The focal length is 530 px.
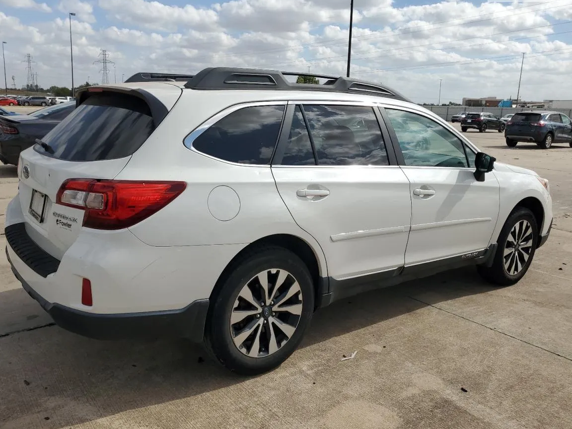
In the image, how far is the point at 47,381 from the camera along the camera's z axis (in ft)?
10.2

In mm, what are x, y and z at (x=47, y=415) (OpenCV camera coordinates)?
(-1255, 1062, 2780)

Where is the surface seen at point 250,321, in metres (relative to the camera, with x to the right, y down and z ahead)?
(-0.21, 0.64, 3.13)

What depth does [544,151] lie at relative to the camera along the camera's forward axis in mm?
21924

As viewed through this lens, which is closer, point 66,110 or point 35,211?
point 35,211

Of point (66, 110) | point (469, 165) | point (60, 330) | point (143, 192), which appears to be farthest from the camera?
point (66, 110)

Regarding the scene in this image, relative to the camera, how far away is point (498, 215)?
4.64 m

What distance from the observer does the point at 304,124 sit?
3.44 metres

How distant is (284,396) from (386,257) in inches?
50.4

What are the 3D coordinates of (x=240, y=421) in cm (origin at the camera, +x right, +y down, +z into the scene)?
(-24, 110, 279)

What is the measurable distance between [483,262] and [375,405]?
7.47 ft

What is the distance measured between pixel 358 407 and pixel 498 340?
1.47 metres

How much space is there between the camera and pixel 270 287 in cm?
315

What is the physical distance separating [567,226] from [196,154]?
681 cm

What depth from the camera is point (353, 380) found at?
128 inches

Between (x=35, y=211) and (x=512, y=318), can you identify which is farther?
(x=512, y=318)

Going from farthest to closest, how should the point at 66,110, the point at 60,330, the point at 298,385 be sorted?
the point at 66,110 > the point at 60,330 > the point at 298,385

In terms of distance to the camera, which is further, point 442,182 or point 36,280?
point 442,182

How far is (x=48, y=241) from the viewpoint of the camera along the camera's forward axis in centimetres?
302

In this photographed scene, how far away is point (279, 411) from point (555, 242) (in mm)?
5366

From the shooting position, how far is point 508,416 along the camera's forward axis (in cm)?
292

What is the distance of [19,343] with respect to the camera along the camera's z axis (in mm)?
3562

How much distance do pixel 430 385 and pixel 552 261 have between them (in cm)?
353
